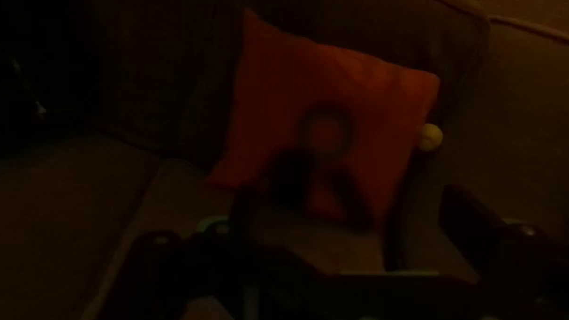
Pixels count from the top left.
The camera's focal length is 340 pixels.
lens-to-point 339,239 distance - 30.9 in
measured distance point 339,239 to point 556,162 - 16.9 in
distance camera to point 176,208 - 29.4 in
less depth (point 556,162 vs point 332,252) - Point 556,162
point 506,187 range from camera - 25.5 in
